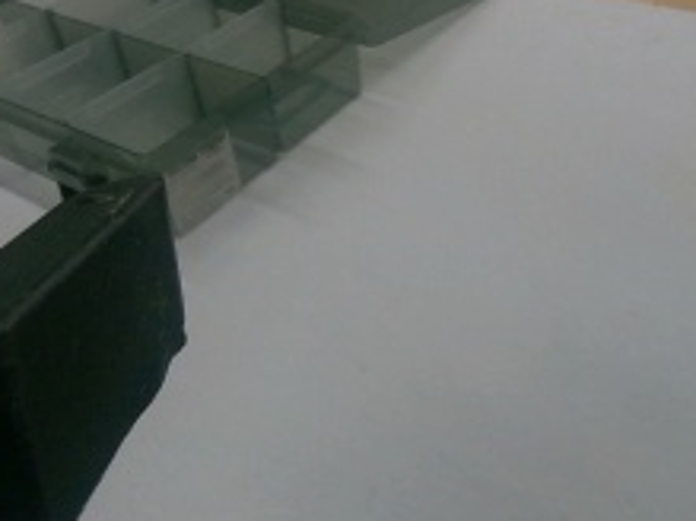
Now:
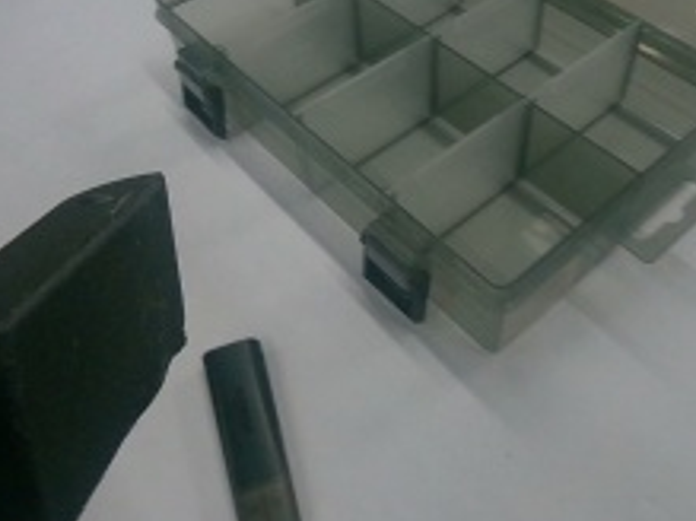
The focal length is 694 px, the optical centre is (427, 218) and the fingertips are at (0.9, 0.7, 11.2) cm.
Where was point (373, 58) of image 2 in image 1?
[62, 51]
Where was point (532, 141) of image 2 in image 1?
[201, 88]
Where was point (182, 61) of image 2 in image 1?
out of view
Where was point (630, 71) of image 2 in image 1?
[287, 40]
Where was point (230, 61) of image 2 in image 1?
out of view
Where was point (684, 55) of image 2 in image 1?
[322, 20]
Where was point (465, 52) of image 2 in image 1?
[138, 35]
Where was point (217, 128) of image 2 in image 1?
out of view
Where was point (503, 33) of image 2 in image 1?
[185, 29]
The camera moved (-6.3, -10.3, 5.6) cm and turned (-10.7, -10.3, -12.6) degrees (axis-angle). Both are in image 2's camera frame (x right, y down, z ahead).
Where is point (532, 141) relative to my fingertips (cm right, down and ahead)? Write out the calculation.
Match in image 1: (201, 88)
Lens distortion: small
Without the rotation = (201, 88) rotated by (10.7, 10.3, 12.6) degrees = (371, -79)
Parallax in y = -79 - 141 = -220 px
Pixels from centre = -79 - 218 = -297 px
Depth = (focal length * move down - pixels from centre * move ahead) / parallax = (694 * (-10.3) - (-297) * 5.6) / (-220) = (-7148.2 - (-1663.2)) / (-220) = -5485 / (-220) = 24.9 cm
Right of the camera = (x - centre x) * depth / focal length = (532 - 427) * 24.9 / 694 = 3.8 cm
Down from the camera = (y - centre y) * depth / focal length = (141 - 218) * 24.9 / 694 = -2.8 cm
Offset = (right, down, depth) - fingertips = (3.8, -2.8, 24.9) - (0.9, 0.7, 11.2) = (2.9, -3.5, 13.7) cm
Between the fingers? no
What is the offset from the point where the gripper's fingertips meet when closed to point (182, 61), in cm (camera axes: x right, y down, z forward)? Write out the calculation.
Match in image 1: out of view, so can't triangulate
Depth: about 26.9 cm
Right of the camera = (x - centre x) * depth / focal length = (182 - 427) * 26.9 / 694 = -9.5 cm
Down from the camera = (y - centre y) * depth / focal length = (61 - 218) * 26.9 / 694 = -6.1 cm
Offset = (right, down, depth) - fingertips = (-9.5, -6.1, 26.9) - (0.9, 0.7, 11.2) = (-10.4, -6.8, 15.7) cm
Between the fingers? no
